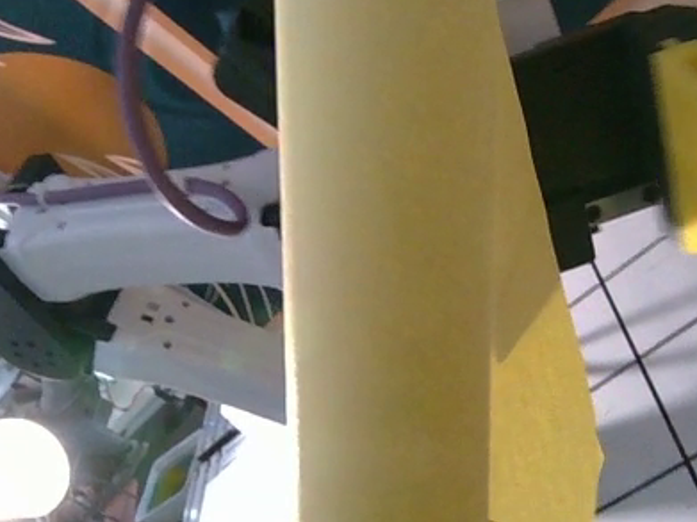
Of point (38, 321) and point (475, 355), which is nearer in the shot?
point (475, 355)

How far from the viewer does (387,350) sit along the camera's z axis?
4.6cm

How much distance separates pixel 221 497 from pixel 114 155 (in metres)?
0.496

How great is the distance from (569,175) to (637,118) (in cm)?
2.5

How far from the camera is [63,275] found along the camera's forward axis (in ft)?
1.326

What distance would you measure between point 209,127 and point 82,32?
0.472 ft

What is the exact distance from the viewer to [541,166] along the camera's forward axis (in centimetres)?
21.2

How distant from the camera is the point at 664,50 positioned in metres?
0.183

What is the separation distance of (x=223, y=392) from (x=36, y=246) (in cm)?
15.3

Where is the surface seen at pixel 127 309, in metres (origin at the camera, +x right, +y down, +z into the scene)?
(-0.143, 0.031, 0.460)

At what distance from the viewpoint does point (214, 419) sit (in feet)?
3.752

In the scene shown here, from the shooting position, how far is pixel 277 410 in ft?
1.581

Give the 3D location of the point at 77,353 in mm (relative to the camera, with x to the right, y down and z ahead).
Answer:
(-168, 58, 440)

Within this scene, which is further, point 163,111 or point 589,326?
point 163,111

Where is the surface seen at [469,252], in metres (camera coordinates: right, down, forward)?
(0.008, -0.001, 0.048)

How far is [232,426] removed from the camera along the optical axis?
1.074 m

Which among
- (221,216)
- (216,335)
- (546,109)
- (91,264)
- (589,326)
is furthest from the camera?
(589,326)

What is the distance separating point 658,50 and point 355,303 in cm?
17.1

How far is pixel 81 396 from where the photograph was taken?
1.691ft

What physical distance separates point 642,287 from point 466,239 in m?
0.583

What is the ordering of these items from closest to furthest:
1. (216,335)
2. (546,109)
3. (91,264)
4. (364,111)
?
1. (364,111)
2. (546,109)
3. (91,264)
4. (216,335)

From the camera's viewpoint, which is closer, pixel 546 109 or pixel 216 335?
pixel 546 109

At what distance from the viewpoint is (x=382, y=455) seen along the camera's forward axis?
0.150ft
